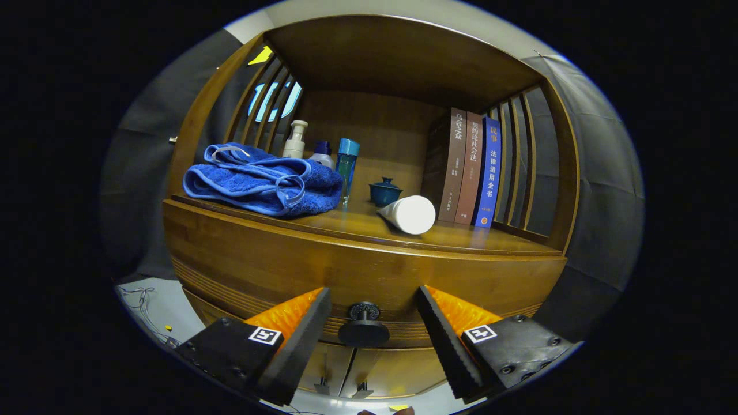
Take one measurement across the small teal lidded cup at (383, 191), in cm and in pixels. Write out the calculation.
Real size ≈ 6.1 cm
Opposite edges: (370, 200), (395, 185)
Size in the image = √((395 - 370)² + (200 - 185)²) = 29 px
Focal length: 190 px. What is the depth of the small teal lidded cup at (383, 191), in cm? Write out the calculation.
Distance = focal length · real size / size in the image = 190 · 6.1 / 29 = 40.0 cm
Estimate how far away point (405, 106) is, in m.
0.45
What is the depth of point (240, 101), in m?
0.20
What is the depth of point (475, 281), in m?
0.14
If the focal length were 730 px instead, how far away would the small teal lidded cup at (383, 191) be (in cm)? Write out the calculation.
Distance = focal length · real size / size in the image = 730 · 6.1 / 29 = 153.6 cm
